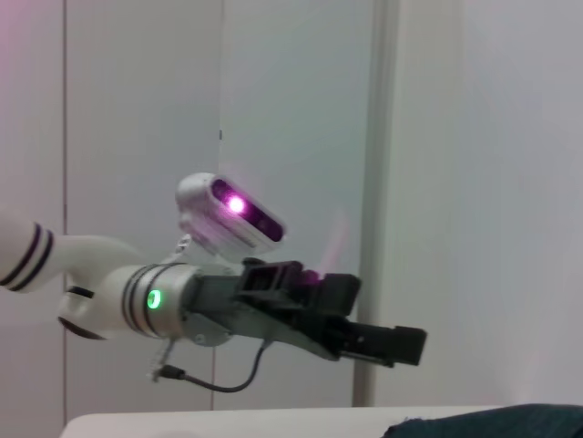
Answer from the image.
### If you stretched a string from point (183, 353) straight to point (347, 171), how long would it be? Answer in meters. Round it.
Estimated: 0.66 meters.

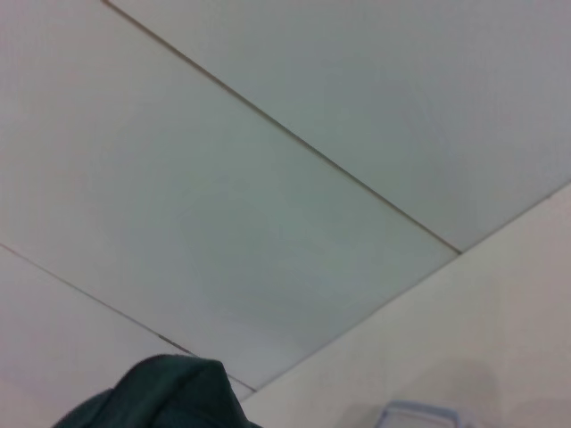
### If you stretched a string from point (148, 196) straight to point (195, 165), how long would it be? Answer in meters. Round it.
Estimated: 0.07 meters.

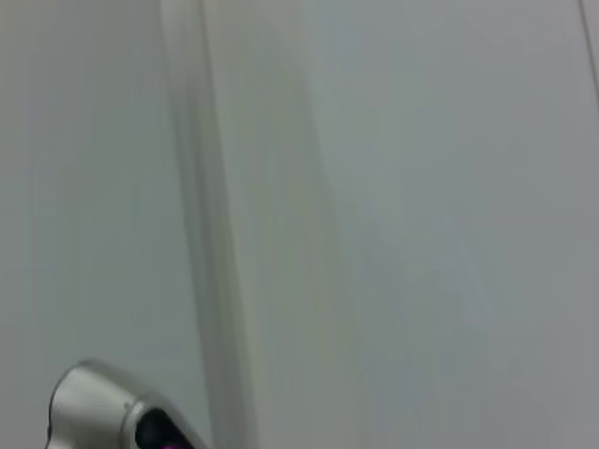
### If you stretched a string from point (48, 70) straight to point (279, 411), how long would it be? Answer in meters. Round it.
Estimated: 0.56 meters.

